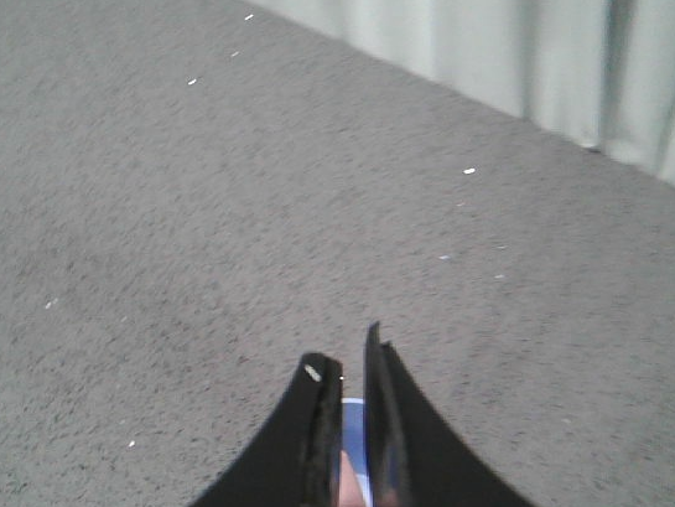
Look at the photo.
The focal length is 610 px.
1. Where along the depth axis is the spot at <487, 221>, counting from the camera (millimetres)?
591
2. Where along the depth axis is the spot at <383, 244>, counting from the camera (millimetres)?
578
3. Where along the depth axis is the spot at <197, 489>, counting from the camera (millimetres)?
456
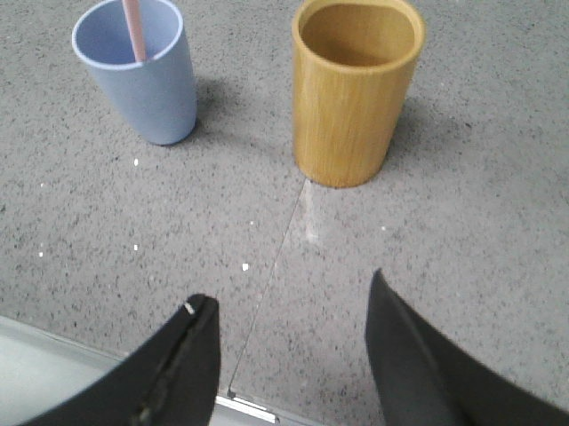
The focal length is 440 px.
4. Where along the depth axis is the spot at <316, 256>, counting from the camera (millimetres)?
339
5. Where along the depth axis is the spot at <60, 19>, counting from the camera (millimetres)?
484
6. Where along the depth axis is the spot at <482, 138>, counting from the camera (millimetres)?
390
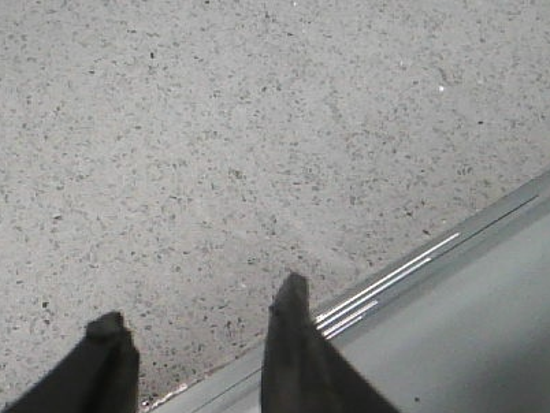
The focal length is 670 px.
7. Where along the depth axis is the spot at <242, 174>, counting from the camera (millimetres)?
334
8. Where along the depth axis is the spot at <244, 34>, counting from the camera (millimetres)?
367
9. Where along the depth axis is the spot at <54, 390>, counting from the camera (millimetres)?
88
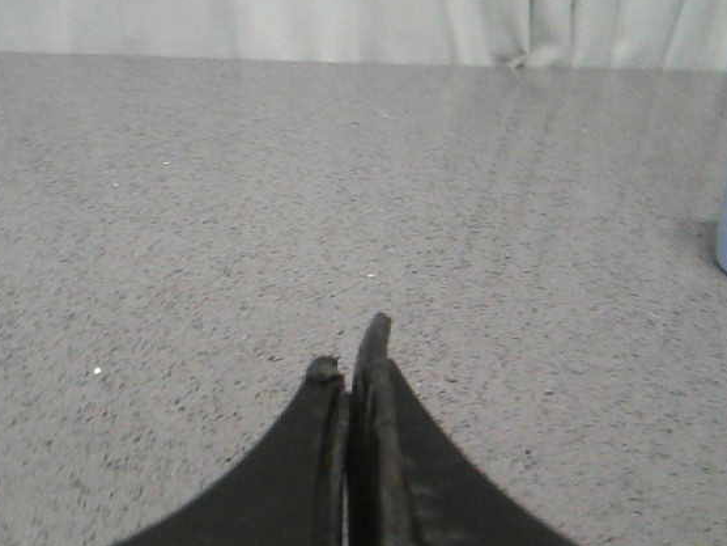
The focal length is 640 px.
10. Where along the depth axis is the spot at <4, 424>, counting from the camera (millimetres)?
281
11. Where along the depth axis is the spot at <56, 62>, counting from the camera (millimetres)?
686
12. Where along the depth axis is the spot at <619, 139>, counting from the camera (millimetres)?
599
